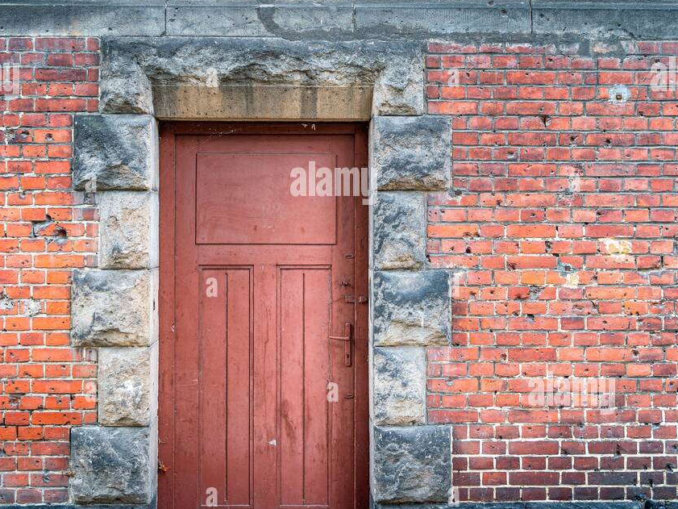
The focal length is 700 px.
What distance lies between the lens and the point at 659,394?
4.06 metres

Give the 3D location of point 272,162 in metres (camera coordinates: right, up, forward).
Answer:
(-0.40, 0.56, 4.24)

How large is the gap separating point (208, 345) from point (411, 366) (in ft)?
4.03

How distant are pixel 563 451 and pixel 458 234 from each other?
137 cm

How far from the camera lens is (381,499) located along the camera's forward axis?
4009 millimetres

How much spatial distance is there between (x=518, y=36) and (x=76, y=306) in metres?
2.97

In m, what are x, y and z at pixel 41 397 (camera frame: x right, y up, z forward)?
(-1.67, -0.80, 3.96)

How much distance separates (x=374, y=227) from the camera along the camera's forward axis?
403cm

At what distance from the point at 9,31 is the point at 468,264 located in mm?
2949

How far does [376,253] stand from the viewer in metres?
4.02

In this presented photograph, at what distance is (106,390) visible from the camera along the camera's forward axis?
3957 millimetres

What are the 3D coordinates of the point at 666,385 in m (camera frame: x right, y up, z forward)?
(1.87, -0.75, 4.06)

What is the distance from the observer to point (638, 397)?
13.3 ft

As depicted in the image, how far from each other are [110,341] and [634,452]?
305cm

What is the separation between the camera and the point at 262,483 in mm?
4283

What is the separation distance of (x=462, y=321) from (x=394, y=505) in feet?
3.62

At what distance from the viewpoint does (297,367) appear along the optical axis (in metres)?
4.26

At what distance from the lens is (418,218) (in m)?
4.01
